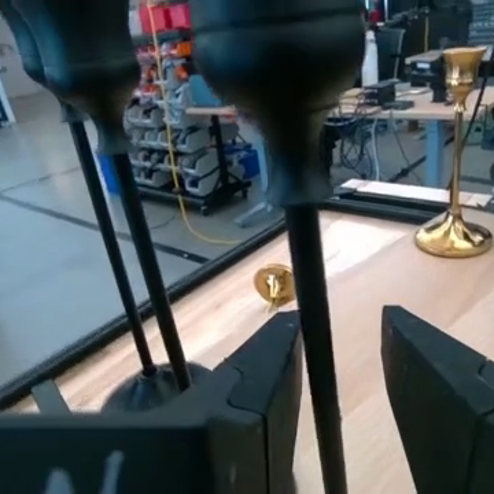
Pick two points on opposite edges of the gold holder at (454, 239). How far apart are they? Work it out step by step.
Physical span: about 16.4 cm
Opposite edges: (454, 48), (454, 257)
Span in pixels = 257 - 48 = 209 px
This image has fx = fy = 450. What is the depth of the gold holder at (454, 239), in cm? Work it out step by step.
Distance from the camera = focal length * physical span / span in pixels = 450 * 16.4 / 209 = 35.3 cm
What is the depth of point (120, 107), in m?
0.126
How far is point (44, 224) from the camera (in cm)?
346.9
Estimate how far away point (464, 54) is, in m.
0.328
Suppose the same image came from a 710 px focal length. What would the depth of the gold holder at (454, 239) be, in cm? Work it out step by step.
Distance from the camera = focal length * physical span / span in pixels = 710 * 16.4 / 209 = 55.7 cm
